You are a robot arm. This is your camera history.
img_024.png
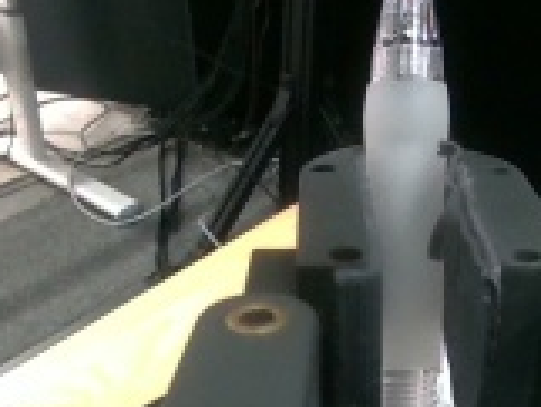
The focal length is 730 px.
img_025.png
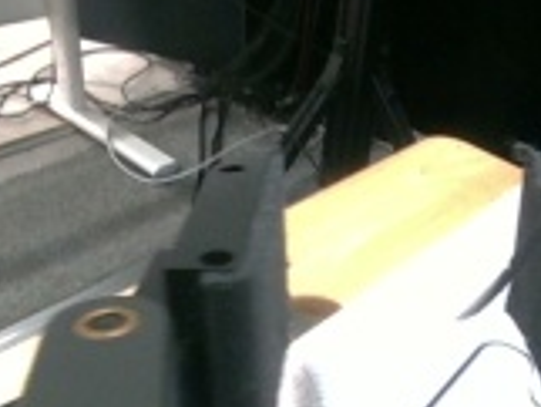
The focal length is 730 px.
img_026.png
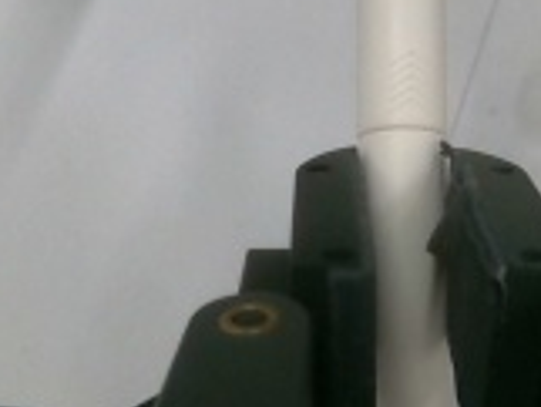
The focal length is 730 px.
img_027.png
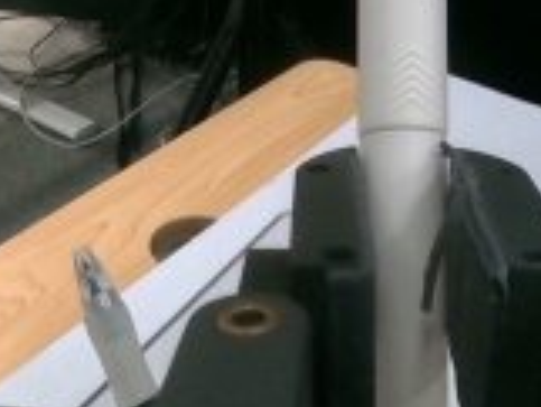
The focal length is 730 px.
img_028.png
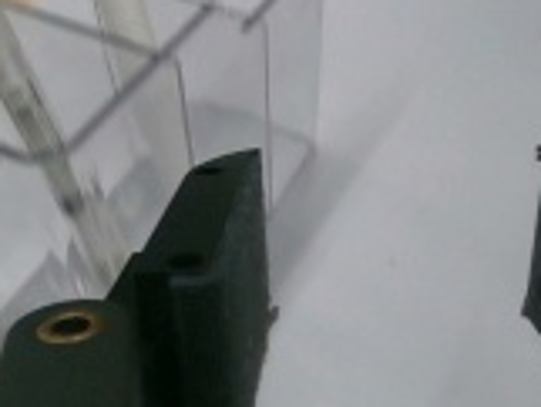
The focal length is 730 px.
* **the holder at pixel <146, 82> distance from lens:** 160 mm
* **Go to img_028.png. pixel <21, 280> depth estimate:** 192 mm
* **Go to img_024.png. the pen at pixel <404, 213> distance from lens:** 101 mm
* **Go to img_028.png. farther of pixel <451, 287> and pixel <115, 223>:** Pixel <451, 287>
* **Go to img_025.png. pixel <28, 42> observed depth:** 2290 mm
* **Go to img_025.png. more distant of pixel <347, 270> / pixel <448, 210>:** Pixel <448, 210>
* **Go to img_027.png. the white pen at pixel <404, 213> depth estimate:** 103 mm
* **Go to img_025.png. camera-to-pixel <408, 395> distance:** 320 mm
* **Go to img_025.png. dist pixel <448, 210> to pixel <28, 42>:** 2032 mm
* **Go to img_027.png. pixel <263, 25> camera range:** 1527 mm
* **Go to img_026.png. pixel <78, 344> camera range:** 174 mm
